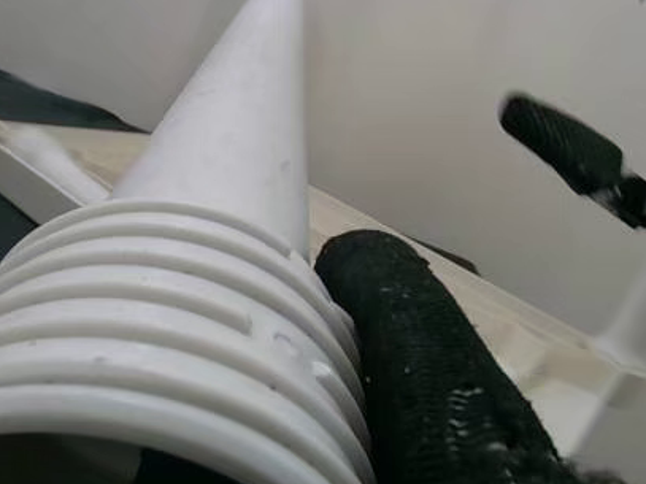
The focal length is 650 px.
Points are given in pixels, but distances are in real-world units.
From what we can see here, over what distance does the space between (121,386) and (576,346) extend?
55.1cm

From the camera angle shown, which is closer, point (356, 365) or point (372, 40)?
point (356, 365)

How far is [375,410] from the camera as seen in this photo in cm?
6.9

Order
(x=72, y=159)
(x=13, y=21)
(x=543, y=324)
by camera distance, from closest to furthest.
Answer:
(x=72, y=159)
(x=543, y=324)
(x=13, y=21)

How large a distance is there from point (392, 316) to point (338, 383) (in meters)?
0.010

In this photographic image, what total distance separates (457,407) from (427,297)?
14 mm

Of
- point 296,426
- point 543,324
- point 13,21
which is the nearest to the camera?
point 296,426

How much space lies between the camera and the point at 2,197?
1.544 ft

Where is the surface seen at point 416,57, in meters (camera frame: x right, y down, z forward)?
(0.121, -0.240, 0.845)

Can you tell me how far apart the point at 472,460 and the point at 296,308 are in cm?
2.2

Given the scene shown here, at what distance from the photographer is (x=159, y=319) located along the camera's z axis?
0.067 m

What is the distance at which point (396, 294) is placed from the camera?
0.250ft

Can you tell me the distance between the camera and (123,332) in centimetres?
6.6

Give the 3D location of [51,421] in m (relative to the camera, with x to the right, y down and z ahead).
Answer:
(-0.026, 0.017, 0.060)

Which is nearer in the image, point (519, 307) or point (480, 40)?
point (519, 307)

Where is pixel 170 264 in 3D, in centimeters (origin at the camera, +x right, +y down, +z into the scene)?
(-1.6, 0.2, 6.9)

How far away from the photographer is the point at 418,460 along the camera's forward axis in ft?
0.215

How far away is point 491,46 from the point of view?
0.840 m

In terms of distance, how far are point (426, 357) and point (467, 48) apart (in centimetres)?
83.5

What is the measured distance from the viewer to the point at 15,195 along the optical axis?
0.470 meters

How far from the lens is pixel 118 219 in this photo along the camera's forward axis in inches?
2.82
